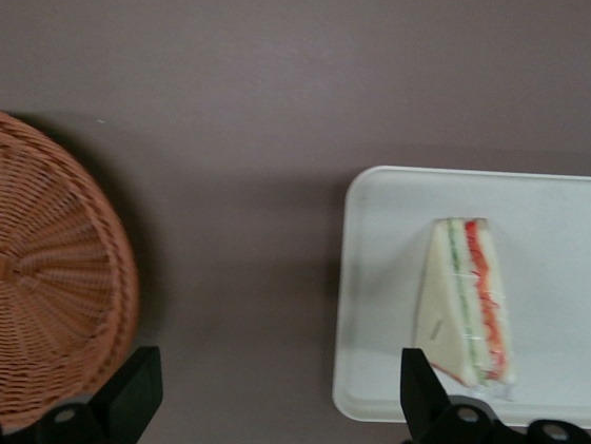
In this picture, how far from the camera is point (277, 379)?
Around 42.5 centimetres
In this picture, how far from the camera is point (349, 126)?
Around 36.1 centimetres
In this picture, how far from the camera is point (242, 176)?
Around 37.6 centimetres
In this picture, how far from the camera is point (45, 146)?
Around 32.0 centimetres
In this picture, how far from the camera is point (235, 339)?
Around 41.6 centimetres
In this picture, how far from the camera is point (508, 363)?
Around 30.1 centimetres
